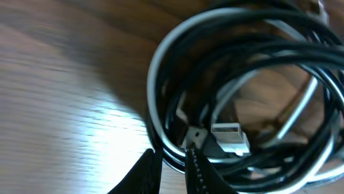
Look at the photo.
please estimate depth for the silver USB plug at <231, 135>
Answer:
It's roughly 9.8 cm from the lens.
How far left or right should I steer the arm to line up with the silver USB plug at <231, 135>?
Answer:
That's 3.3 cm to the right.
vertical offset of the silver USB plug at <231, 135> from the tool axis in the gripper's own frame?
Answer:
Jog 1.0 cm up.
